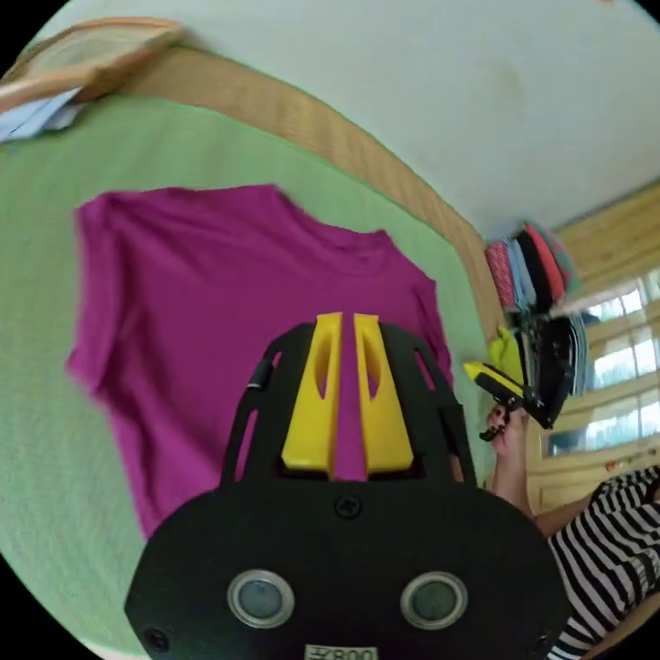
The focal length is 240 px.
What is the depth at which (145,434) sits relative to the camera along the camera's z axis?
0.20 m

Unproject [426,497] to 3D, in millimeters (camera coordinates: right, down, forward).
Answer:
(22, 41, 47)

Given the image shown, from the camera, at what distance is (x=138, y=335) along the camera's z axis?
0.21m

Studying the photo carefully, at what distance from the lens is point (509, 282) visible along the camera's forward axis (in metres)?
0.89

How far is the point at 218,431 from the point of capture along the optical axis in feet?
0.80

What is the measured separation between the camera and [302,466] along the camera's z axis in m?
0.06

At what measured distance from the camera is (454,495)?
4.6 centimetres

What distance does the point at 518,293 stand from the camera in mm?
861

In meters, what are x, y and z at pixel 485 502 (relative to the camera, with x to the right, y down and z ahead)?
(0.038, 0.044, 0.043)

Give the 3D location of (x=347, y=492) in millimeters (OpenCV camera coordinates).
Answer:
(3, 39, 50)

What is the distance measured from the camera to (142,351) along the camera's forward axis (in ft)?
0.70

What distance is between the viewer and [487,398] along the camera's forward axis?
26.23 inches
